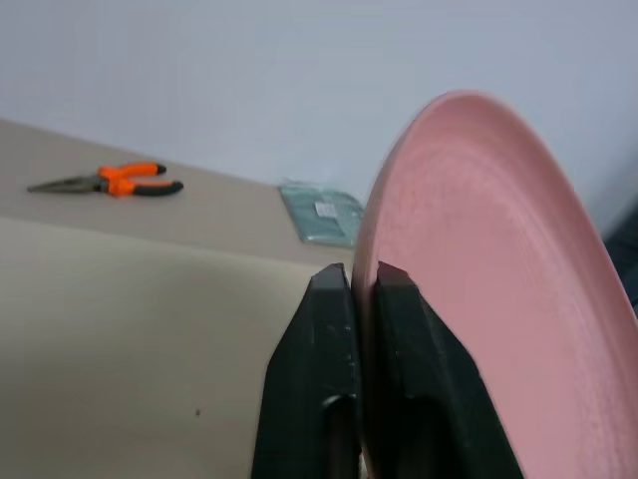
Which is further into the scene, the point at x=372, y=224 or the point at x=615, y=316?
the point at x=615, y=316
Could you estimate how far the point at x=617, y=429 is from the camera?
~19 cm
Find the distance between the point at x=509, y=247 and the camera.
~19 cm
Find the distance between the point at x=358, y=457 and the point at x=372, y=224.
~5 cm
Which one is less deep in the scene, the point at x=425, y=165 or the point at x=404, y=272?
the point at x=404, y=272
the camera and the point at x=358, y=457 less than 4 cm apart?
no
